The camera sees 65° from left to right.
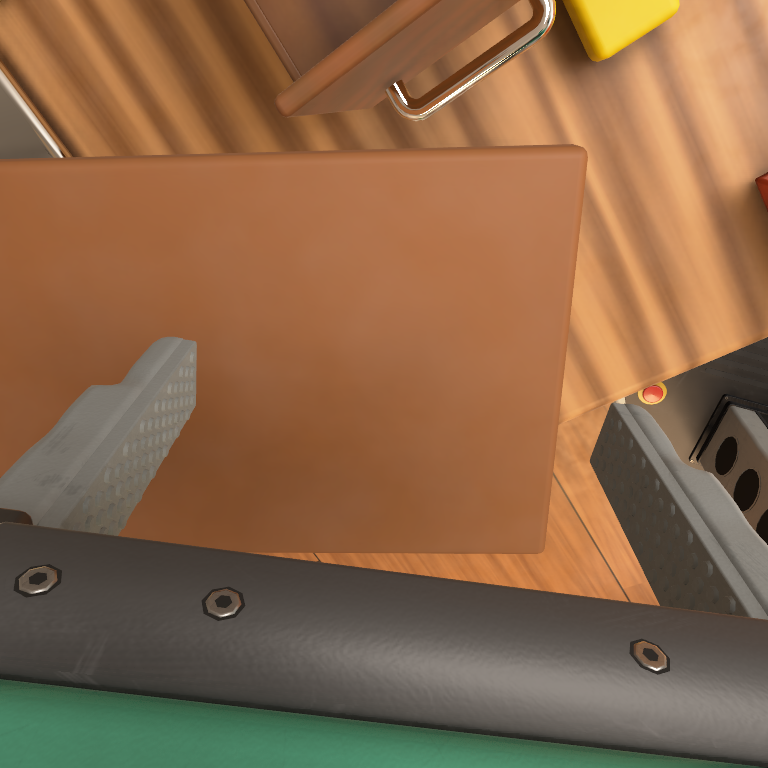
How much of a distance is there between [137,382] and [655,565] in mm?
118

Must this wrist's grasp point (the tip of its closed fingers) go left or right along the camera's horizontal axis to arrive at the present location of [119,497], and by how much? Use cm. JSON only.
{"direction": "left", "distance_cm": 5.6}

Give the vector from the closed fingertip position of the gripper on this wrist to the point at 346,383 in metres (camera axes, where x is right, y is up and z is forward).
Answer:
(-0.020, 0.005, 0.083)

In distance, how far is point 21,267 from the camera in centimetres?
23.2

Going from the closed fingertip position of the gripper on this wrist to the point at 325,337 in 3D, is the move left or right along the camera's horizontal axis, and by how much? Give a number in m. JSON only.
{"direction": "left", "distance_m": 0.028}

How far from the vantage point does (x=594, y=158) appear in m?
0.49

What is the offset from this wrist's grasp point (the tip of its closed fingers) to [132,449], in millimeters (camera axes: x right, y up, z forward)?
(-55, -8, -44)

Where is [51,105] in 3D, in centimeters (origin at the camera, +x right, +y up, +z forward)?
(-31.1, 26.0, 56.4)

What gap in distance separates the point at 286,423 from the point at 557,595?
0.19 m

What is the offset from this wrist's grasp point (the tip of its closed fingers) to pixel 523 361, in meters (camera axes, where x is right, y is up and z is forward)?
(0.051, 0.014, 0.076)

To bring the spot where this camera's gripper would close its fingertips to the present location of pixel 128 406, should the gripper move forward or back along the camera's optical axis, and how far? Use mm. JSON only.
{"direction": "back", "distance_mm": 41}

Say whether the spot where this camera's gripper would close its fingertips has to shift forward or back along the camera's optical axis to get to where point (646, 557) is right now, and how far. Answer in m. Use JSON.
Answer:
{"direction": "back", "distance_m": 0.033}

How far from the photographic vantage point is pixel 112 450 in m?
0.11

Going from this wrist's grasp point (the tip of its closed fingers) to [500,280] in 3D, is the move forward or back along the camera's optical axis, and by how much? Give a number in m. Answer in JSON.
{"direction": "forward", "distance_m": 0.062}

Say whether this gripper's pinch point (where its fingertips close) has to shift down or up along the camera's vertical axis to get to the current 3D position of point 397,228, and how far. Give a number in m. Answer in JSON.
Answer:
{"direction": "up", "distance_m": 0.062}

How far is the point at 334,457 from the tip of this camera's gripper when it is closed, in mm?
106

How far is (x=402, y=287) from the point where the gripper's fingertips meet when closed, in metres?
0.08

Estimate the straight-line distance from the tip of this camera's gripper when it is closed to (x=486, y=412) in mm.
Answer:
95

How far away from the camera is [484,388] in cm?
24.6

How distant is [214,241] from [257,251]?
0.053 feet
